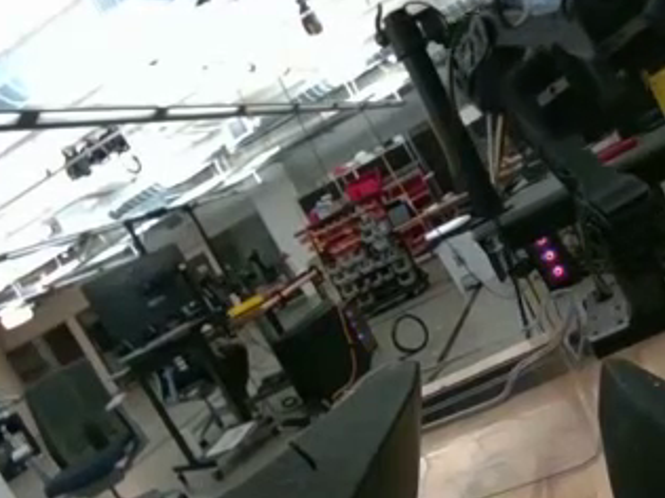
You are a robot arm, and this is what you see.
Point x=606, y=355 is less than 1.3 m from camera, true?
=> Yep.
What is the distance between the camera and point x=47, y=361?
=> Approx. 5.20 m.
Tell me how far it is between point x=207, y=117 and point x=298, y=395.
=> Approx. 2.23 m.
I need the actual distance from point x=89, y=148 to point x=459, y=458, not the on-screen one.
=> Approx. 4.80 m.
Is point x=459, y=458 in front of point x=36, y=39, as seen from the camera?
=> Yep.
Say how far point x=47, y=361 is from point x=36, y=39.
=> Approx. 2.27 m.
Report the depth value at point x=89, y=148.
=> Approx. 5.05 m.
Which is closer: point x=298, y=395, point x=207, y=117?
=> Point x=298, y=395.
